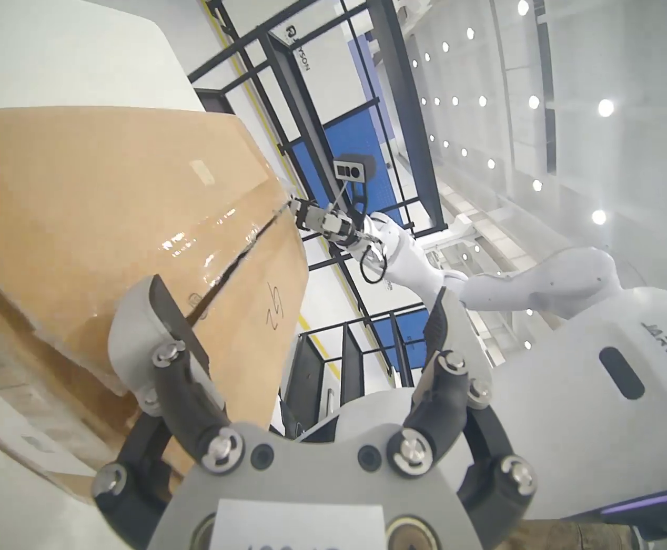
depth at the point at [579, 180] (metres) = 3.940
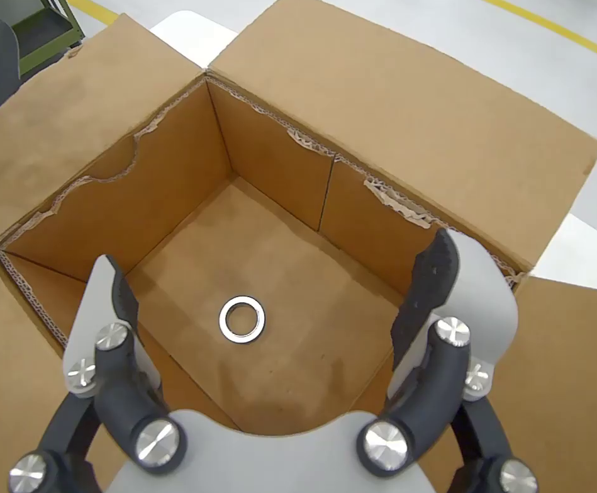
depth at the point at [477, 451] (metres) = 0.071
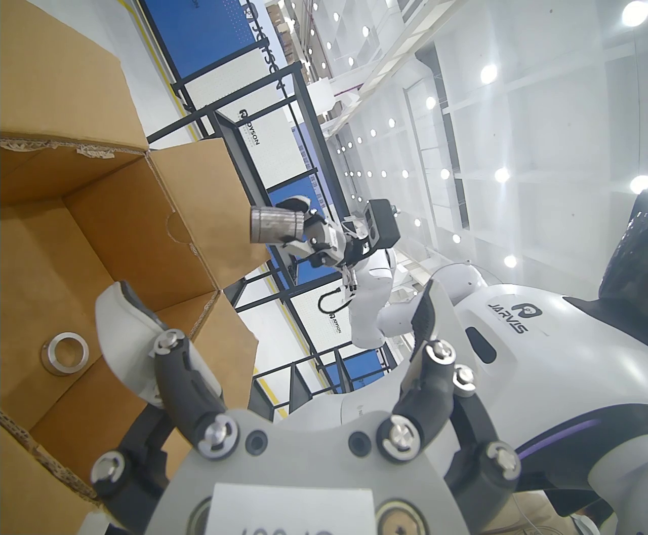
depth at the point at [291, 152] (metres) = 2.859
